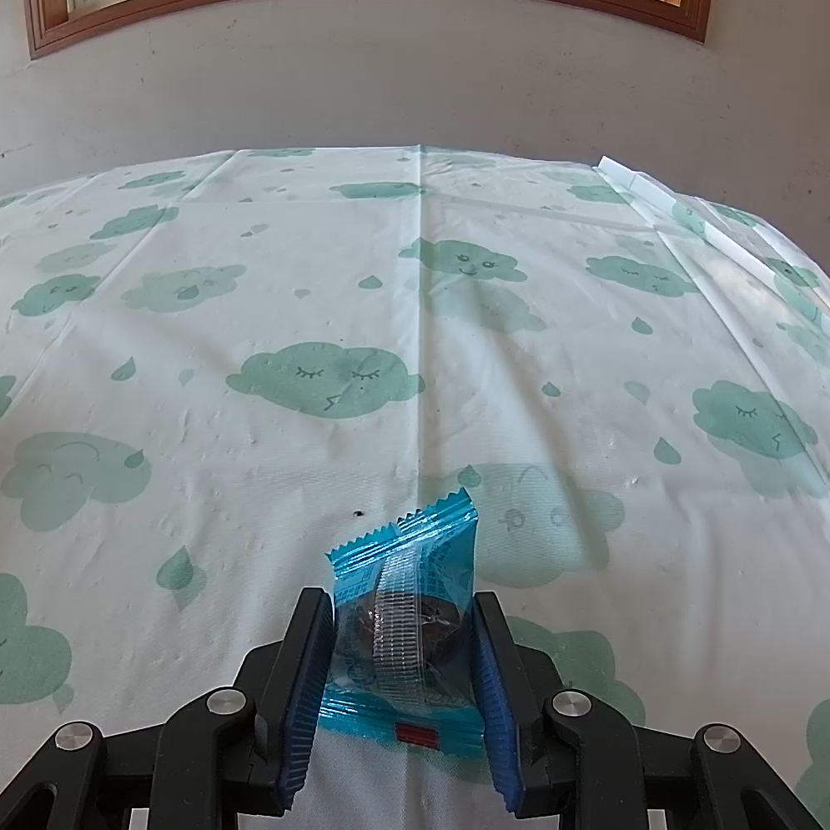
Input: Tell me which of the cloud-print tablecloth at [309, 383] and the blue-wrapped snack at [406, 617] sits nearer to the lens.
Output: blue-wrapped snack
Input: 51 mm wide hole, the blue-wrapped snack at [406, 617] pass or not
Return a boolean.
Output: True
